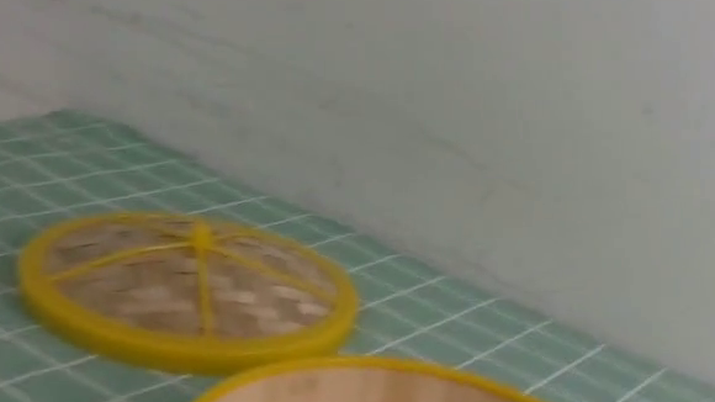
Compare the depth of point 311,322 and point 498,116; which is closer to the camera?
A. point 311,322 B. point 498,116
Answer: A.
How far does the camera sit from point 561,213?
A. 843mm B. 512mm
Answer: A.
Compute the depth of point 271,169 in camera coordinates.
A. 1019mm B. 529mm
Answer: A.
